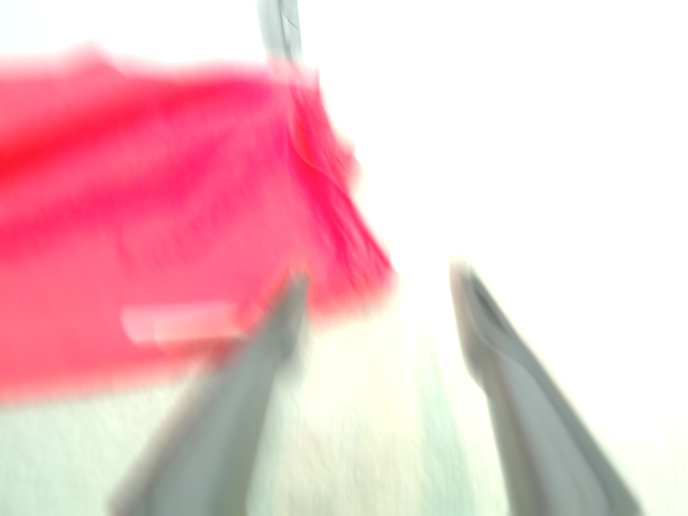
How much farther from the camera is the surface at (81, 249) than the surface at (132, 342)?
About 26 millimeters
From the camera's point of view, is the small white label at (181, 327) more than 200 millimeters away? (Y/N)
N
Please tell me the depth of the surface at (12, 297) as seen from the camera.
About 136 millimeters
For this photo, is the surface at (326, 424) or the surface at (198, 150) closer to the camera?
The surface at (326, 424)
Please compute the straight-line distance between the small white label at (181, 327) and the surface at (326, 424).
About 55 millimeters
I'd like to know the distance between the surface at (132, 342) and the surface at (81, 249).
About 54 millimeters
